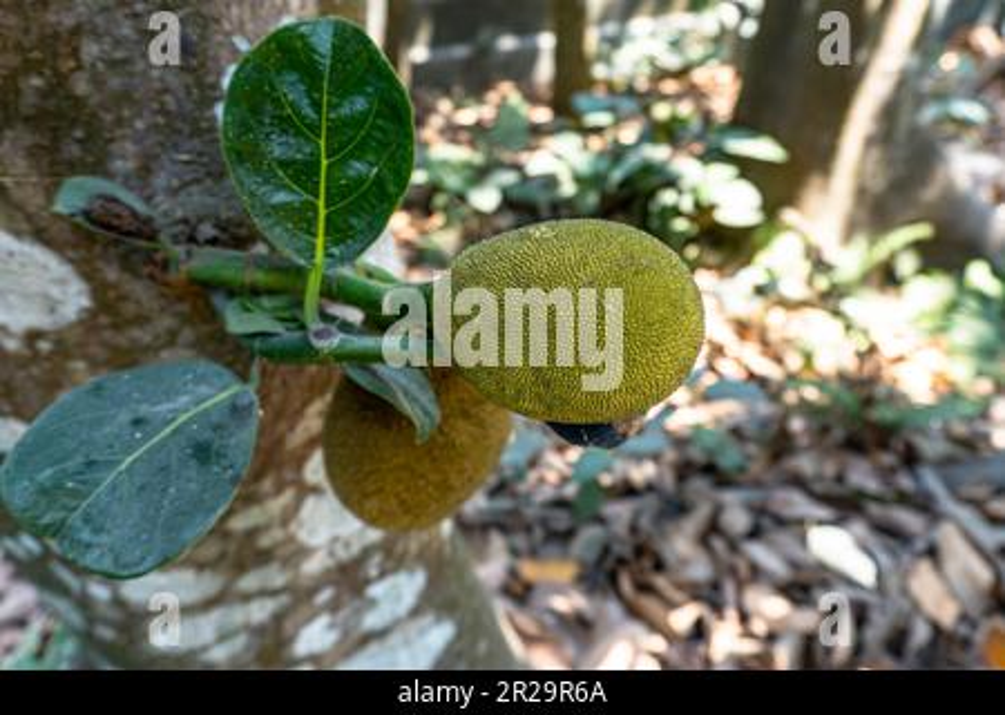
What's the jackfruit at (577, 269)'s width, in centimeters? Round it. 10 centimeters
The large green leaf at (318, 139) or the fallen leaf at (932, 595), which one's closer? The large green leaf
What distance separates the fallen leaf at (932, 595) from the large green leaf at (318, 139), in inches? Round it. 44 inches
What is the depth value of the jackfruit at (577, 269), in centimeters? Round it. 70 centimeters
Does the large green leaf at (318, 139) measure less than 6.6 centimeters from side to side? No
